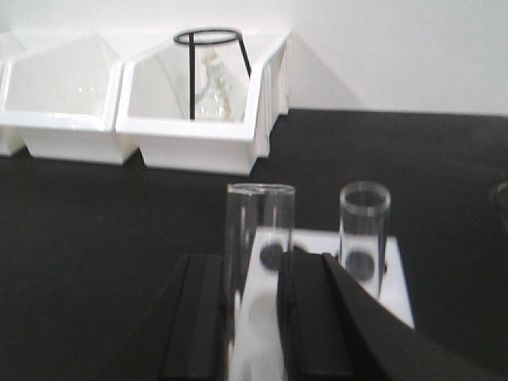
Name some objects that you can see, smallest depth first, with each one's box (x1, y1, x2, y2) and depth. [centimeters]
1. white storage bin: [116, 32, 291, 175]; 47.9 cm
2. black metal ring stand: [173, 28, 251, 120]; 49.2 cm
3. white storage bin: [0, 33, 137, 164]; 54.3 cm

